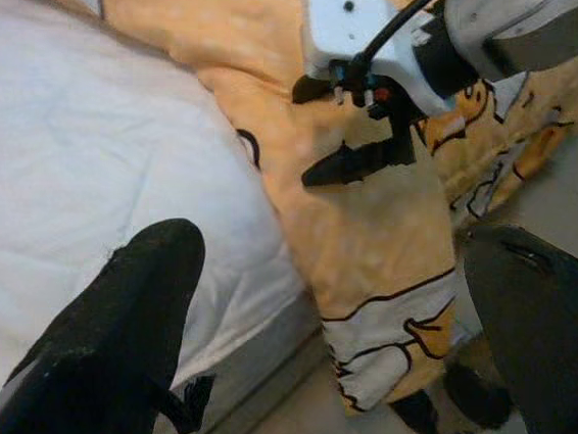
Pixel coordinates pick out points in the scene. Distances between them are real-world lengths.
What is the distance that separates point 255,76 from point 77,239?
0.197 meters

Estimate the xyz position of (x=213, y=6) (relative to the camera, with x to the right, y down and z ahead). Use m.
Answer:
(-0.068, -0.191, 0.370)

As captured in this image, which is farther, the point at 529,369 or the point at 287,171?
the point at 287,171

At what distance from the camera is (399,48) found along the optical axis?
0.231m

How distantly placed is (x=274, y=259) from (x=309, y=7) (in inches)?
8.07

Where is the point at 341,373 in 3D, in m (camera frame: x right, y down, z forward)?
(0.058, 0.172, 0.457)

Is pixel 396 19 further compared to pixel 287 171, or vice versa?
pixel 287 171

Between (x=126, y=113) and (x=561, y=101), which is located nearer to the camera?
(x=126, y=113)

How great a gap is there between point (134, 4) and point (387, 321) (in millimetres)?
401

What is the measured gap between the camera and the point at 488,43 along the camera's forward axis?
0.211 metres

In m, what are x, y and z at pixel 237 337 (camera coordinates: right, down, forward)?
(-0.044, 0.104, 0.360)

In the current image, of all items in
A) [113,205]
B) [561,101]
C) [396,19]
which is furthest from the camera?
[561,101]

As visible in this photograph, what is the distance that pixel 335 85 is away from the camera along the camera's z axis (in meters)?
0.235

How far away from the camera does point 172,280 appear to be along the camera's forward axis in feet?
0.265

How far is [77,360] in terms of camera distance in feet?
0.187

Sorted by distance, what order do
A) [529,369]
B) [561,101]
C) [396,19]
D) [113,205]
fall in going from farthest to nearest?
1. [561,101]
2. [113,205]
3. [396,19]
4. [529,369]

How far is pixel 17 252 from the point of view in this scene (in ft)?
0.956

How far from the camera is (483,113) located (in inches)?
18.08

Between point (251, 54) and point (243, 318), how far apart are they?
229mm

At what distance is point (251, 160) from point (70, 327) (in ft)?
0.977

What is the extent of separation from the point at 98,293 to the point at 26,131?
1.120ft

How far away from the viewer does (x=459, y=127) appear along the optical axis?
0.440 metres

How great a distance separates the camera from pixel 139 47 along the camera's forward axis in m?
0.402
